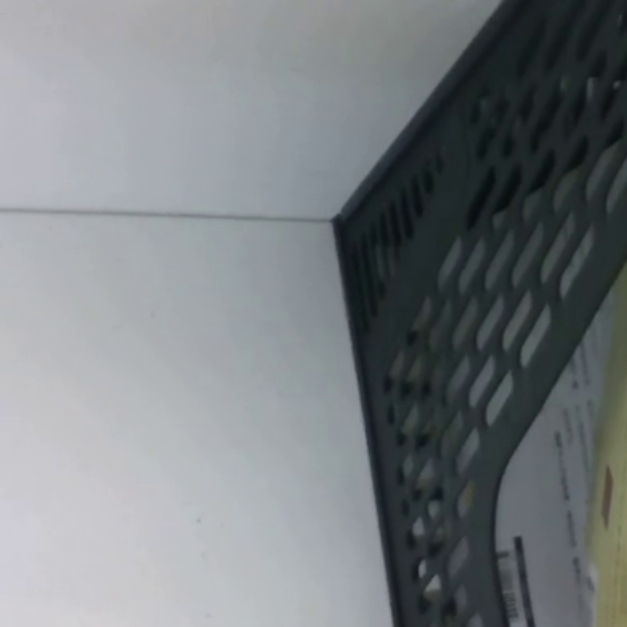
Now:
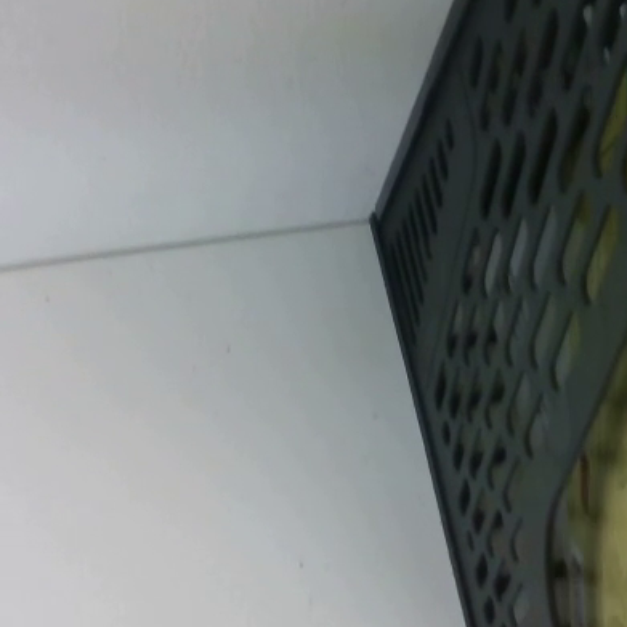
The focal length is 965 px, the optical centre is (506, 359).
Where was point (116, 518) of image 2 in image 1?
[71, 460]
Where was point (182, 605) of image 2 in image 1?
[119, 547]
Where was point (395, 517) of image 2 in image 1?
[320, 498]
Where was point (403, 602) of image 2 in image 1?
[316, 574]
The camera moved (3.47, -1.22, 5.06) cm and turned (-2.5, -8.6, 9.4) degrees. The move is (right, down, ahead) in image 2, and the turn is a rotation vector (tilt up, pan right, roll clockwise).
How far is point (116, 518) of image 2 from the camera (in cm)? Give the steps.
Match in image 1: (71, 460)
Lens distortion: small
Without the rotation = (71, 460) rotated by (2.5, 8.6, -9.4) degrees = (254, 468)
Disparity in x = 254 - 116 = 138 px
Pixels from centre = 254 - 506 = -252 px
Depth = (focal length * move right - pixels from centre * move ahead) / disparity = (965 * 3.47 - (-252) * 5.06) / 138 = (3348.55 - (-1275.12)) / 138 = 4623.67 / 138 = 33.5 cm
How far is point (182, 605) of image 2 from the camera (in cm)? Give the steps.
Match in image 1: (119, 547)
Lens distortion: small
Without the rotation = (119, 547) rotated by (2.5, 8.6, -9.4) degrees = (311, 542)
Disparity in x = 311 - 182 = 129 px
Pixels from centre = 311 - 506 = -195 px
Depth = (focal length * move right - pixels from centre * move ahead) / disparity = (965 * 3.47 - (-195) * 5.06) / 129 = (3348.55 - (-986.7)) / 129 = 4335.25 / 129 = 33.6 cm
